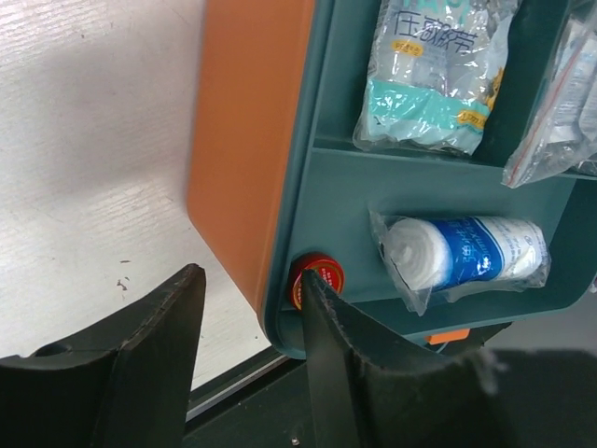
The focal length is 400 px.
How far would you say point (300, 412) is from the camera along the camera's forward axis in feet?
1.192

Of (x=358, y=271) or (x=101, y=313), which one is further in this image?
(x=101, y=313)

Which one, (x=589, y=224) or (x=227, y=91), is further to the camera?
(x=589, y=224)

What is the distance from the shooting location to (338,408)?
6.7 cm

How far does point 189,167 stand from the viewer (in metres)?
0.230

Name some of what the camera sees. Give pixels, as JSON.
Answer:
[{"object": "small red cap", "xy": [327, 267]}]

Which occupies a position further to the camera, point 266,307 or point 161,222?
point 161,222

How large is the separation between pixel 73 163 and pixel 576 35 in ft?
0.779

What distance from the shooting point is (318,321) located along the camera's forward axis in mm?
101

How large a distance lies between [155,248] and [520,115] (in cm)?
20.3

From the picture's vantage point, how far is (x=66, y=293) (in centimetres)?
22.5

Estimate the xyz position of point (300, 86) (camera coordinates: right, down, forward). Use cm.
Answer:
(0.0, -3.9, 11.6)

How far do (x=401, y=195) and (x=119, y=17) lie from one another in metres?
0.162

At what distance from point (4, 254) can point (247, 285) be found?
0.148m

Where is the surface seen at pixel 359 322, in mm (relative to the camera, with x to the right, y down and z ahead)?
(14, 22, 93)

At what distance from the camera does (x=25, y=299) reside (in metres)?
0.215

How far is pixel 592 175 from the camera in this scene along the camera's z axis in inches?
8.74

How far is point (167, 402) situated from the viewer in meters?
0.093
